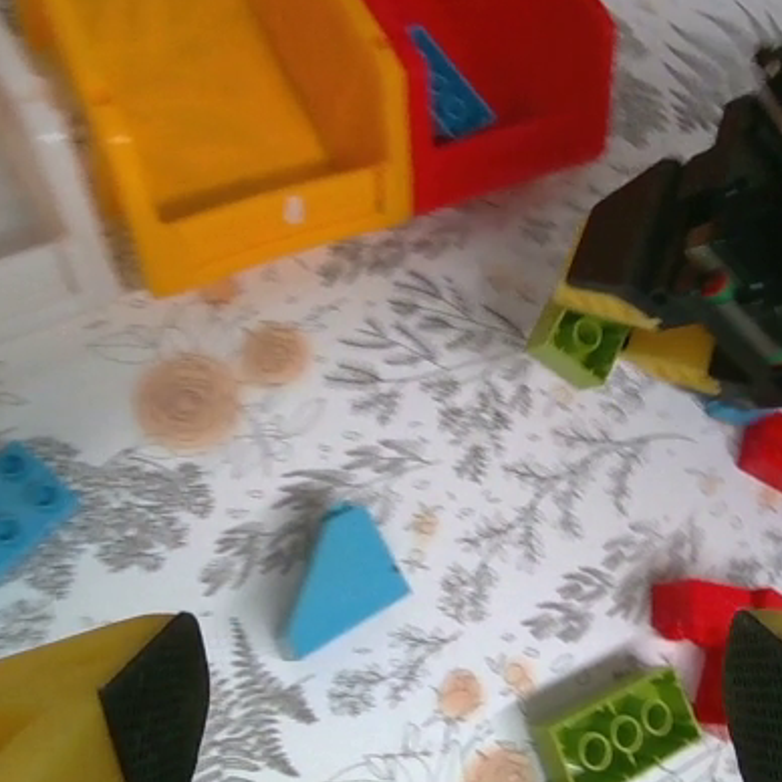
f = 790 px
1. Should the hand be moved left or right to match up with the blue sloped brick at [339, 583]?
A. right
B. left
B
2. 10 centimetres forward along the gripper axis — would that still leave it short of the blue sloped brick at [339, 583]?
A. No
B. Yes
B
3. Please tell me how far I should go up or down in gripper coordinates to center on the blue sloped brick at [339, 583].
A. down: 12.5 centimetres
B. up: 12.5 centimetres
A
